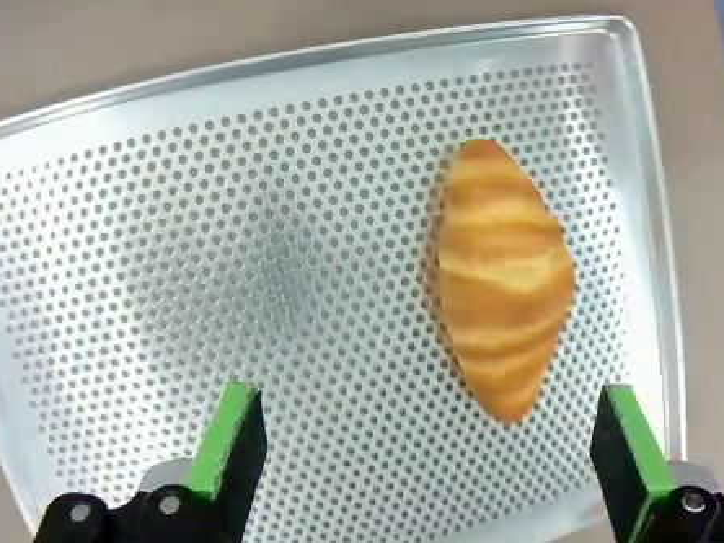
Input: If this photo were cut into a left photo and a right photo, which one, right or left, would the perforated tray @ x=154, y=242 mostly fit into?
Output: left
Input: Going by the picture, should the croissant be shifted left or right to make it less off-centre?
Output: left
